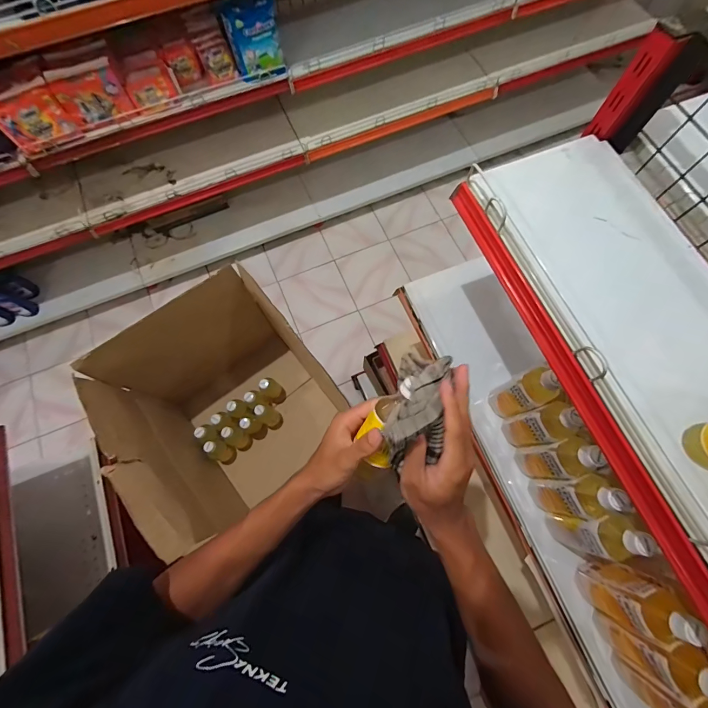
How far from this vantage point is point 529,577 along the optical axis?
883mm

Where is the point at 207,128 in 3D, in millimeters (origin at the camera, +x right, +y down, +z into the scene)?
(-562, -865, 1337)

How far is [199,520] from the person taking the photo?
71.5 cm

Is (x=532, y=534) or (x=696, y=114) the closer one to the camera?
(x=696, y=114)

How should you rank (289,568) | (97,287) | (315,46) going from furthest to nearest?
1. (97,287)
2. (315,46)
3. (289,568)

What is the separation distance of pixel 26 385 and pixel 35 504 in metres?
1.027

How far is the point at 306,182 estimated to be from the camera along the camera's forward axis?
1683 millimetres

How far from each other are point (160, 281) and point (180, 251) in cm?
18.6

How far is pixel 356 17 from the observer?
1.403m

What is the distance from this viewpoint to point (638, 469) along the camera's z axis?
0.420 meters

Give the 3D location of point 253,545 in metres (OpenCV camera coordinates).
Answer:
(-0.114, 0.217, 0.393)

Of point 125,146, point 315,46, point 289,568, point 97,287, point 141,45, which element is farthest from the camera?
point 97,287

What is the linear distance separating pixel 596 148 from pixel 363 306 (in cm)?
115.3

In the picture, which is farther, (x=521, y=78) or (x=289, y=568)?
(x=521, y=78)

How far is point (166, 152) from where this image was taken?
1.347 metres

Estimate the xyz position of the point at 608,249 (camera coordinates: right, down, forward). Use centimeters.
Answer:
(37.1, -15.2, 50.7)

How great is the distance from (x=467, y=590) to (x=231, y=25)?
1.479m

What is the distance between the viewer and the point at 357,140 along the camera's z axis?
145.1 cm

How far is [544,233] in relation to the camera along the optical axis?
1.726 ft

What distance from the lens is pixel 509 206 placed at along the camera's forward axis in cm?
52.9

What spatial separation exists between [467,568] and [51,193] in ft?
5.968

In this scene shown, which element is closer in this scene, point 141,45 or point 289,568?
point 289,568

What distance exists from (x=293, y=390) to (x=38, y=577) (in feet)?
2.359
